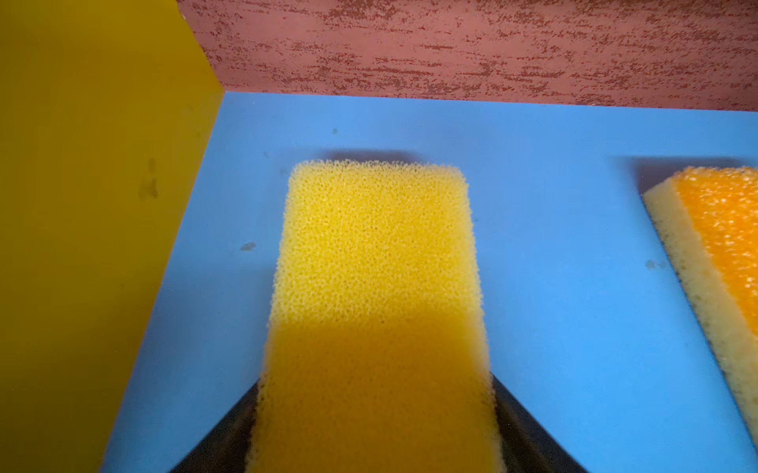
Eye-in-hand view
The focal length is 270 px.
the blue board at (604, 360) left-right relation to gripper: right
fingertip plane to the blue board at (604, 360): 1 centimetre
